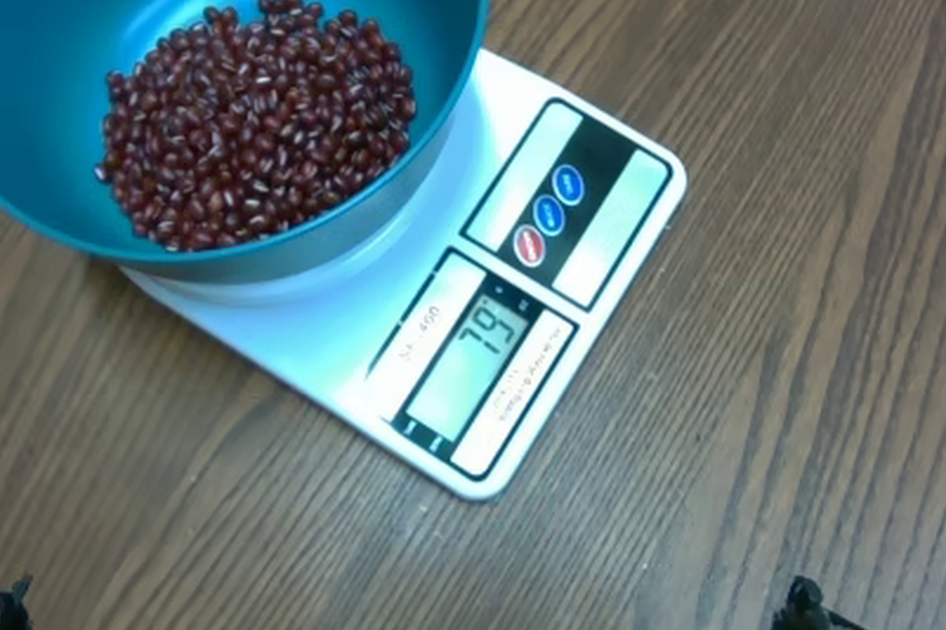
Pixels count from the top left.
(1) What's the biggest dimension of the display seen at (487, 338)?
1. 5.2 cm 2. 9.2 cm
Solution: 1
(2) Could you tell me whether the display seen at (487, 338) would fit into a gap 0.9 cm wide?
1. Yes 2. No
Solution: 2
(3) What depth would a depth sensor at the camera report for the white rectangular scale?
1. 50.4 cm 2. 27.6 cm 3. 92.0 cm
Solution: 2
